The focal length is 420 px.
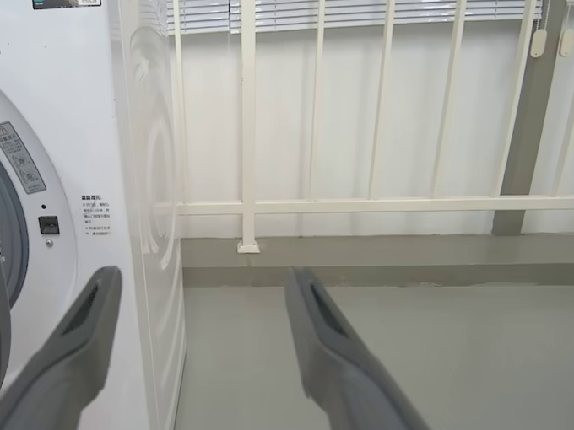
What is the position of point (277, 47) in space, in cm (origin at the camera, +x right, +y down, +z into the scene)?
(-2.9, -45.8, 115.1)

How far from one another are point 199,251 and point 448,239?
2.574ft

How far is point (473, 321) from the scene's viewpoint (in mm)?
1100

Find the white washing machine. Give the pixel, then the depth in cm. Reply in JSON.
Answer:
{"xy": [73, 61], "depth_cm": 34.4}

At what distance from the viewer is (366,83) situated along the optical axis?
1.228 m

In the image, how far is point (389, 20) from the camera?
3.711 ft

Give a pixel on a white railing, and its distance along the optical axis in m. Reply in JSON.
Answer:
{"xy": [409, 205], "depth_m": 1.286}

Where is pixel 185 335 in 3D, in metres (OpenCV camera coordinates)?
(-0.214, 0.257, 0.861)

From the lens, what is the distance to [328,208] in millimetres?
1253

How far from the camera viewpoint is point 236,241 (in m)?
1.277

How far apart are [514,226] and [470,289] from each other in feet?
1.160

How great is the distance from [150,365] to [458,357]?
710 mm

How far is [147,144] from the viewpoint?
48.5 cm

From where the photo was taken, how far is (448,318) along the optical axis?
1.109 m

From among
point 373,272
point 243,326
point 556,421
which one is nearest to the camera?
point 556,421

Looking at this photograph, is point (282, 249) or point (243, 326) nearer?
point (243, 326)

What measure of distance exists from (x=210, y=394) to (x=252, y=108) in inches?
27.15

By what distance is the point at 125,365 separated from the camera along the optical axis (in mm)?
448
